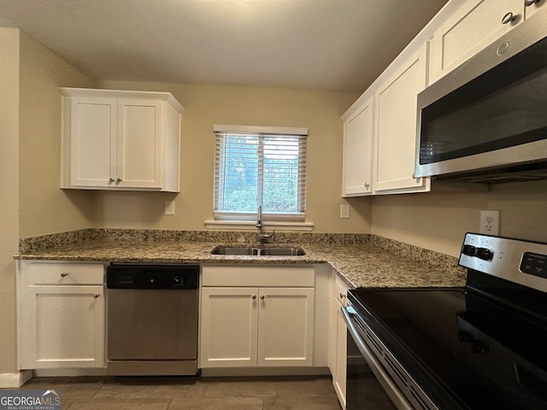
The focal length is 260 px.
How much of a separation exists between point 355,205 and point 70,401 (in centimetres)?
252

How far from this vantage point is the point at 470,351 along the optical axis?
732 millimetres

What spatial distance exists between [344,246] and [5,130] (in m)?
2.59

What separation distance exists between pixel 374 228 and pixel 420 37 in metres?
1.59

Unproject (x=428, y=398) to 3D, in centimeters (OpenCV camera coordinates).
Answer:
(36, 45, 61)

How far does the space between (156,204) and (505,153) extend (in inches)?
94.0

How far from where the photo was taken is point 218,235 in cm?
242

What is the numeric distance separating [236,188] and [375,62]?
1.51 meters

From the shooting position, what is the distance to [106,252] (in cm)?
184

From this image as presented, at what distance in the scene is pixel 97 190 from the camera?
225 cm

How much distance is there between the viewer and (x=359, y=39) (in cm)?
169

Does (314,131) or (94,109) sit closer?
(94,109)

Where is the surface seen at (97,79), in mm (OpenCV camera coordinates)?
(-1571, -1122, 2357)

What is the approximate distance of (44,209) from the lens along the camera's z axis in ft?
6.22

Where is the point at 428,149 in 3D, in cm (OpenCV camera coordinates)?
(62, -22, 106)

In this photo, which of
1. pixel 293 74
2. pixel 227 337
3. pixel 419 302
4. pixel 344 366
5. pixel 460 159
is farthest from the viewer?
pixel 293 74

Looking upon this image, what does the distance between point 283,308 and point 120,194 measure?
5.74ft

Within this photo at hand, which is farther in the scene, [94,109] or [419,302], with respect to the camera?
[94,109]

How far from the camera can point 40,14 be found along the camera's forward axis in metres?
1.54

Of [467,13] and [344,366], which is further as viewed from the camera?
[344,366]

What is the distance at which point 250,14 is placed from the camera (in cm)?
148

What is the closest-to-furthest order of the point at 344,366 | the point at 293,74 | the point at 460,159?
the point at 460,159
the point at 344,366
the point at 293,74

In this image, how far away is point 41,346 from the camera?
1753mm
